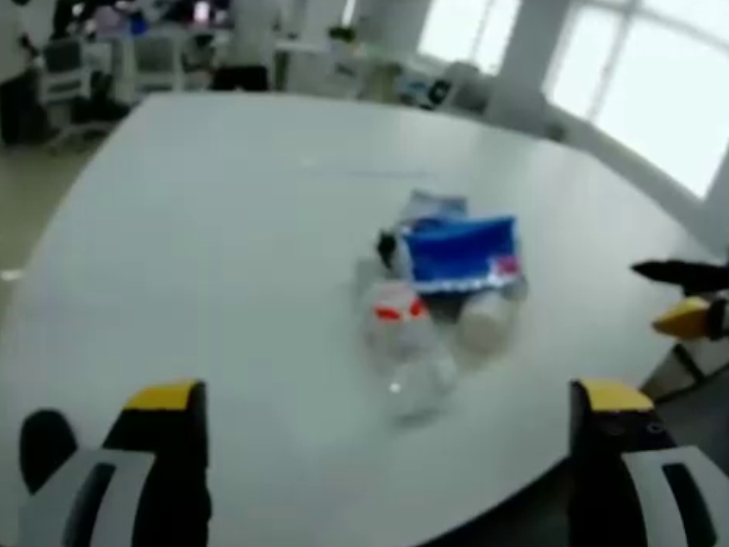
Which one is closer to the lens, the paper cup at x=485, y=327 or point x=257, y=42, in this image?
Answer:
paper cup at x=485, y=327
From this vantage point, how far off is the white table at x=216, y=241? Measure in cm. A rough figure will do.
Answer:
38
Distance of point x=263, y=163 from the lens? Measure in cm. A rough figure will do.
Answer:
56
How much distance separates the camera from the red label at x=388, y=313? Measure in cm. A rough figure will do.
Answer:
29
Which object, point x=363, y=343 or point x=158, y=63, has more distance to the camera?
Answer:
point x=158, y=63
Given point x=326, y=452 and point x=446, y=63, return the one farther from the camera.
Answer:
point x=446, y=63
Let me know the depth of point x=529, y=321. Measure in cm. A rough figure will do.
Answer:
39
